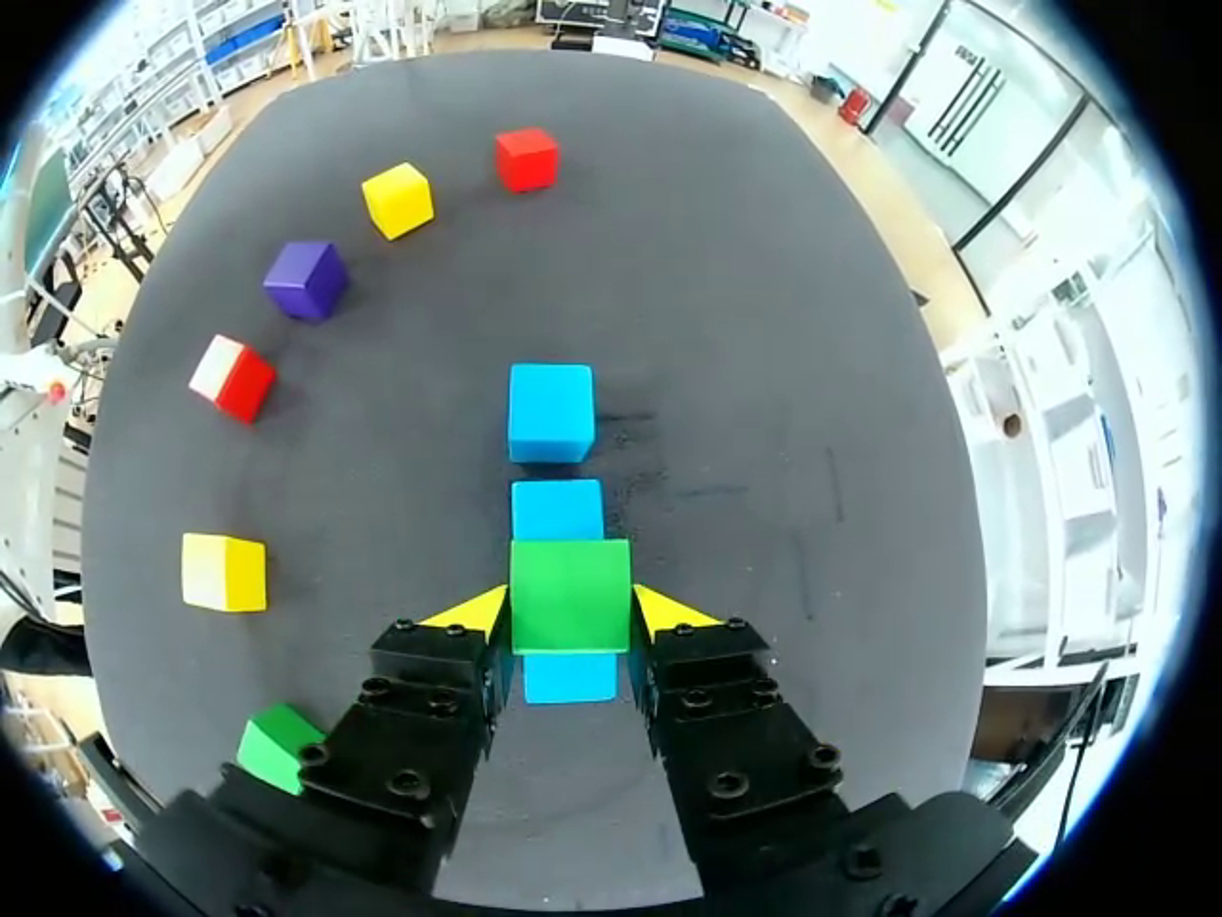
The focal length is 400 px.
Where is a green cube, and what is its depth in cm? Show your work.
Location: (569, 593)
Endpoints: (510, 597), (631, 597)
Apparent size = 631 - 510 = 121 px
Physical size ~ 2.8 cm
Distance = focal length * physical size / apparent size = 400 * 2.8 / 121 = 9.3 cm
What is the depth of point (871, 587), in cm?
17.0
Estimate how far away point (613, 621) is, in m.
0.09
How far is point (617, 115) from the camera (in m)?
0.26
